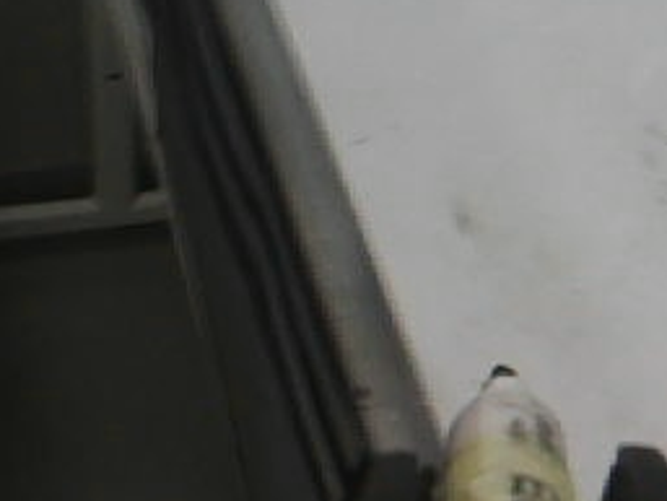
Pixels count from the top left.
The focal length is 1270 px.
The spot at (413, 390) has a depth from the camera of 13 in.
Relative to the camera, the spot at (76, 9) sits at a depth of 45 in.
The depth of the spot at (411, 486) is 4 in.
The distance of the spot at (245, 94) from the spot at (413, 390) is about 5 in.
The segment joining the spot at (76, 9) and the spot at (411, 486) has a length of 43 in.
